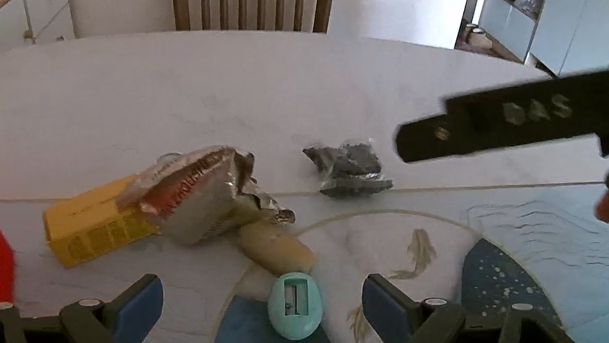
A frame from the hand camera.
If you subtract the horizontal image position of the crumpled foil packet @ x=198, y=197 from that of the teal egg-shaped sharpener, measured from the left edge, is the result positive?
yes
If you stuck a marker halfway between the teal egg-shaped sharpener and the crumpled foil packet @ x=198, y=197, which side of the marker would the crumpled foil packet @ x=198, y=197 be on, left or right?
left
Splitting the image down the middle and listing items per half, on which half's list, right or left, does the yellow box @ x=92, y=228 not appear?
right
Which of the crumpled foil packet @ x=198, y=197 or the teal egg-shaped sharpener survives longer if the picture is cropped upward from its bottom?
the crumpled foil packet
